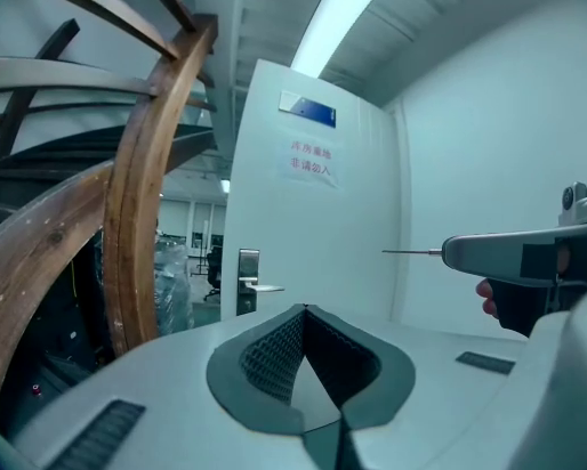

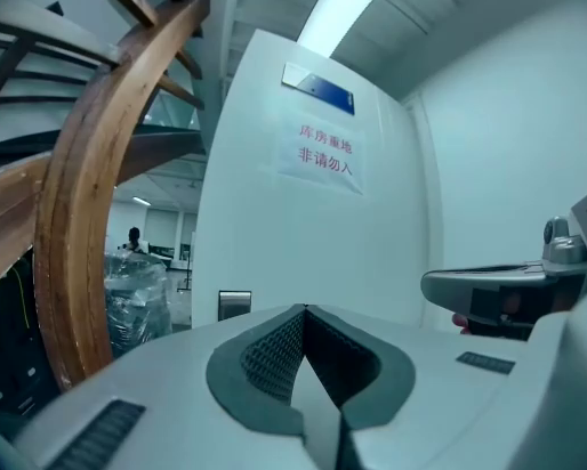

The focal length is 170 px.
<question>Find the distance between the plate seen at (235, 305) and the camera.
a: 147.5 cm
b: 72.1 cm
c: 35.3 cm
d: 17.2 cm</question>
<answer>c: 35.3 cm</answer>
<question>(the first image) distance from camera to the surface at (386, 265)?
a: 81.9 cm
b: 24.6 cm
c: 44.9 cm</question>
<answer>a: 81.9 cm</answer>
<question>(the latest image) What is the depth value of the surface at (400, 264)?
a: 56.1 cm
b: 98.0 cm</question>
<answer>a: 56.1 cm</answer>
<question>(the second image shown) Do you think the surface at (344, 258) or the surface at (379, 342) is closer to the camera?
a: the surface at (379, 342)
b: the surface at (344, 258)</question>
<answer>a: the surface at (379, 342)</answer>
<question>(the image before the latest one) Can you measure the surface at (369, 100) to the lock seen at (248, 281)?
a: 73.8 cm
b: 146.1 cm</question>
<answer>b: 146.1 cm</answer>
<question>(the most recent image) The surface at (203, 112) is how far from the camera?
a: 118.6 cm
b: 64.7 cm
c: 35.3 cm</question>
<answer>a: 118.6 cm</answer>
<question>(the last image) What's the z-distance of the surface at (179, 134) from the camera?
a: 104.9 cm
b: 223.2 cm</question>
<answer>a: 104.9 cm</answer>
